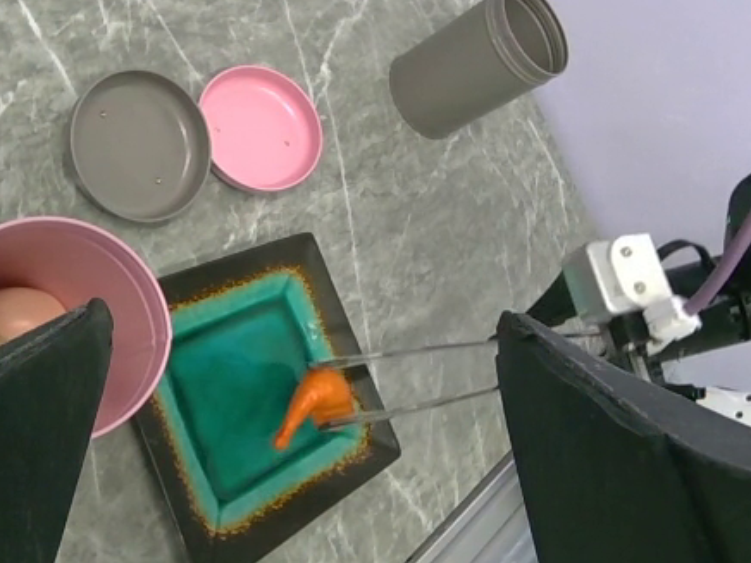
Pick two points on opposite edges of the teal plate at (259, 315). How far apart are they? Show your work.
Real span ≈ 20.7 cm
Edge pixels: (202, 265), (302, 527)
Apparent span = √((302 - 202)² + (527 - 265)²) = 280 px
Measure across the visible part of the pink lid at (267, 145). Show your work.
Real span ≈ 11.2 cm
Edge pixels: (249, 65), (277, 189)
Apparent span = √((277 - 249)² + (189 - 65)²) = 127 px
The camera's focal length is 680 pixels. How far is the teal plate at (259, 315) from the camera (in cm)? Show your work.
Distance from the camera = focal length × real span / apparent span = 680 × 20.7 / 280 = 50.3 cm
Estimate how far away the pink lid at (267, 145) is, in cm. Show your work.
Distance from the camera = focal length × real span / apparent span = 680 × 11.2 / 127 = 60.0 cm
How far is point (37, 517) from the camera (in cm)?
11.4
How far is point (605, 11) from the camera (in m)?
0.88
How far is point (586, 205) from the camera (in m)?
0.94
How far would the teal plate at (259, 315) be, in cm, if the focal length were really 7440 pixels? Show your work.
Distance from the camera = focal length × real span / apparent span = 7440 × 20.7 / 280 = 550.0 cm
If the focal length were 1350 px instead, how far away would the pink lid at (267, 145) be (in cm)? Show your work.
Distance from the camera = focal length × real span / apparent span = 1350 × 11.2 / 127 = 119.1 cm
